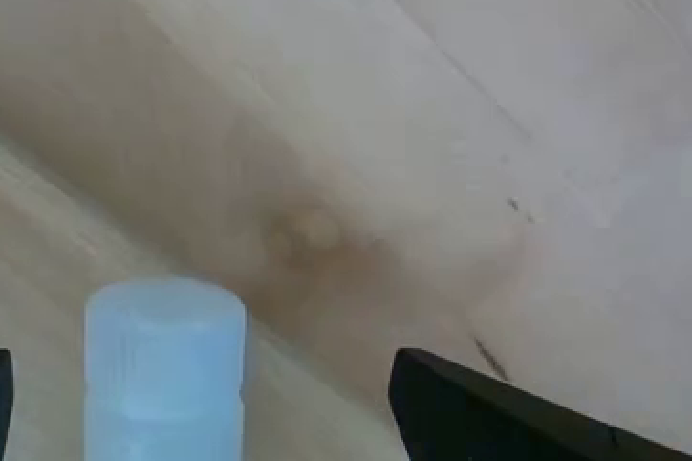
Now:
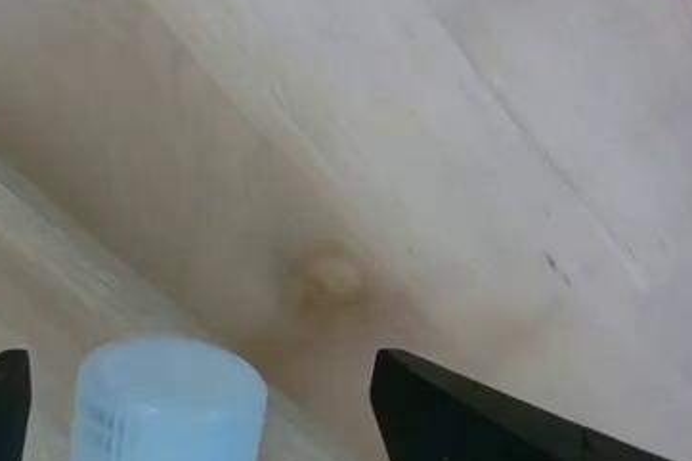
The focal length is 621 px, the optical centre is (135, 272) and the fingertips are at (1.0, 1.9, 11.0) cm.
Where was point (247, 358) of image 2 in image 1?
[229, 289]
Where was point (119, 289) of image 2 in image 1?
[125, 248]
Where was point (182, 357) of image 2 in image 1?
[174, 290]
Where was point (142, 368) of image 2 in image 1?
[139, 297]
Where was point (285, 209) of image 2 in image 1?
[269, 176]
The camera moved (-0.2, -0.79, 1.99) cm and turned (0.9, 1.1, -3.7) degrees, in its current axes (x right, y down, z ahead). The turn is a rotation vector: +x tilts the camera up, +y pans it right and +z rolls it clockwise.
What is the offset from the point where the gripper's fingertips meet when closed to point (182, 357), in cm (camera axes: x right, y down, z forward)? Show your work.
Match in image 1: (174, 290)
Lens distortion: small
Corrected for the turn = (174, 290) rotated by (-0.9, -1.1, 3.7) degrees = (161, 302)
Disparity in y = 302 − 357 = -55 px
Pixels from centre = 302 − 272 = 30 px
Depth = (focal length × move down − pixels from centre × move ahead) / disparity = (621 × (-0.79) − 30 × 1.99) / (-55) = (-490.59 − 59.7) / (-55) = -550.29 / (-55) = 10.0 cm
Right of the camera = (x − centre x) × depth / focal length = (182 − 135) × 10.0 / 621 = 0.8 cm
Down from the camera = (y − centre y) × depth / focal length = (357 − 272) × 10.0 / 621 = 1.4 cm
From the fingertips = (right, down, depth) − fingertips = (0.8, 1.4, 10.0) − (1.0, 1.9, 11.0) = (-0.2, -0.5, -1.0) cm
If I closed now, would that point be between the fingertips? yes
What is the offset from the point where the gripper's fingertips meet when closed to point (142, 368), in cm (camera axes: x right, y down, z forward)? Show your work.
Match in image 1: (139, 297)
Lens distortion: small
Corrected for the turn = (139, 297) rotated by (-0.9, -1.1, 3.7) degrees = (125, 307)
Disparity in y = 307 − 368 = -61 px
Pixels from centre = 307 − 272 = 35 px
Depth = (focal length × move down − pixels from centre × move ahead) / disparity = (621 × (-0.79) − 35 × 1.99) / (-61) = (-490.59 − 69.65) / (-61) = -560.24 / (-61) = 9.2 cm
Right of the camera = (x − centre x) × depth / focal length = (142 − 135) × 9.2 / 621 = 0.1 cm
Down from the camera = (y − centre y) × depth / focal length = (368 − 272) × 9.2 / 621 = 1.4 cm
From the fingertips = (right, down, depth) − fingertips = (0.1, 1.4, 9.2) − (1.0, 1.9, 11.0) = (-0.9, -0.5, -1.8) cm
If I closed now, would that point be between the fingertips? maybe
